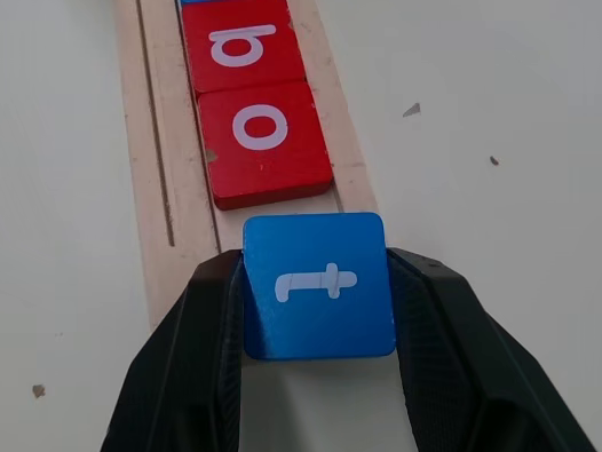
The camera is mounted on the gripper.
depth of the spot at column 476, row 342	2.7 inches.
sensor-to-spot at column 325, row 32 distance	6.0 inches.
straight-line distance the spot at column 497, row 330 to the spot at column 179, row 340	1.9 inches.
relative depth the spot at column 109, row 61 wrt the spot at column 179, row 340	3.1 inches.
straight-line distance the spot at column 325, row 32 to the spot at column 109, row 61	2.9 inches.
